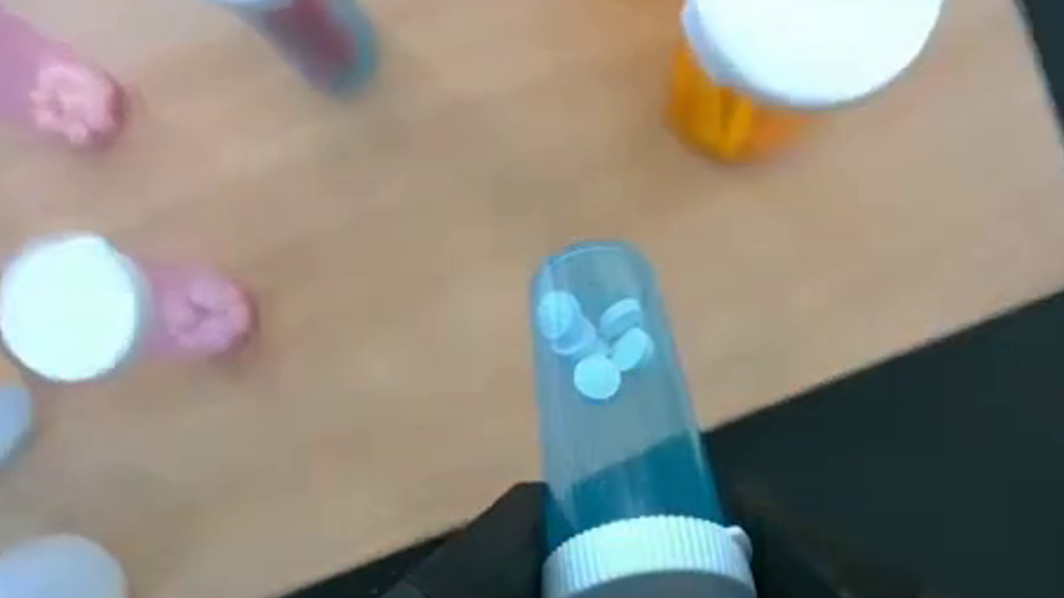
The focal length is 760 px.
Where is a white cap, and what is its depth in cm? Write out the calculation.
Location: (650, 592)
Endpoints: (542, 590), (753, 590)
Size in the image = 753 − 542 = 211 px
True size ≈ 2.4 cm
Distance = focal length × true size ÷ size in the image = 760 × 2.4 ÷ 211 = 8.6 cm
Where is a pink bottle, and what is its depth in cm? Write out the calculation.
Location: (99, 308)
Endpoints: (112, 244), (133, 362)
Size in the image = √((133 − 112)² + (362 − 244)²) = 120 px
True size ≈ 2.2 cm
Distance = focal length × true size ÷ size in the image = 760 × 2.2 ÷ 120 = 13.9 cm
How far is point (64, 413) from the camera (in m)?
0.20
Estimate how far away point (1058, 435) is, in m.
0.25
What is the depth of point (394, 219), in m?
0.20
